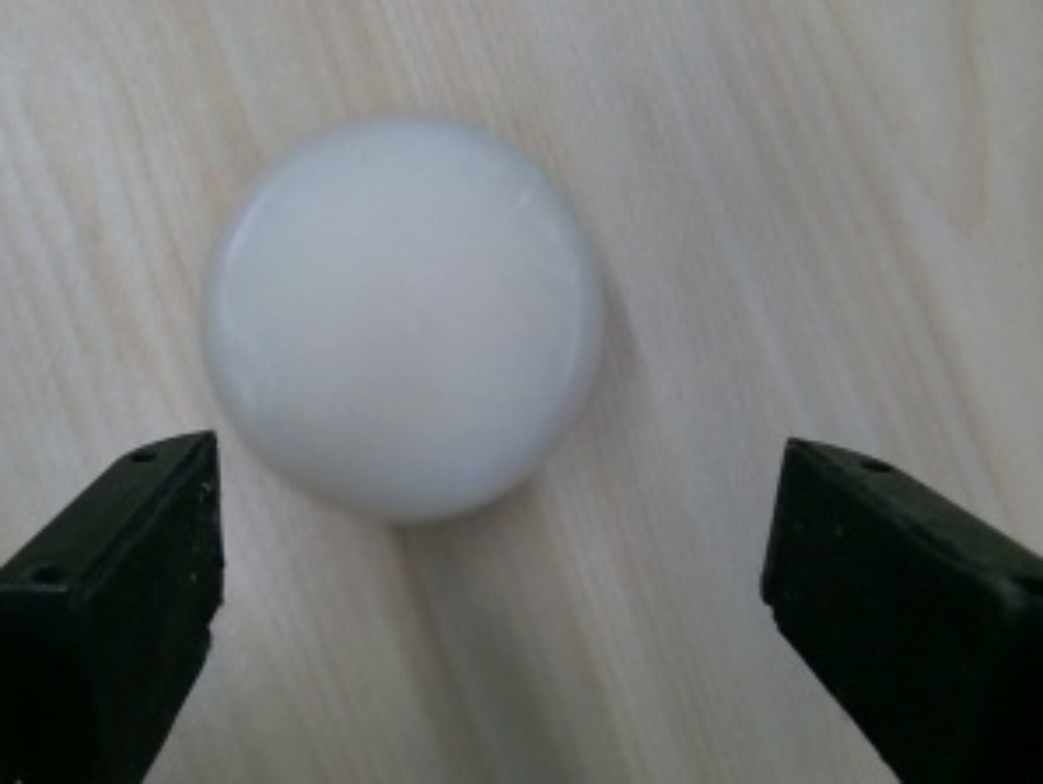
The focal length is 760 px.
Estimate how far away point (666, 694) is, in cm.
15.9
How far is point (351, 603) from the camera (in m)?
0.155
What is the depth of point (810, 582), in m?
0.090
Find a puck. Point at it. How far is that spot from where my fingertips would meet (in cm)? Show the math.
Where the fingertips would meet: at (478, 478), depth ≈ 11.2 cm
Puck: at (407, 316), depth ≈ 11.7 cm
Ahead = object depth - fingertip depth = 11.7 - 11.2 = 0.5 cm
Right of the fingertips ≈ -1.0 cm
Down from the fingertips ≈ -2.4 cm
Straight-line distance = √(ahead² + right² + down²) = √(0.5² + (-1.0)² + (-2.4)²) = 2.6 cm
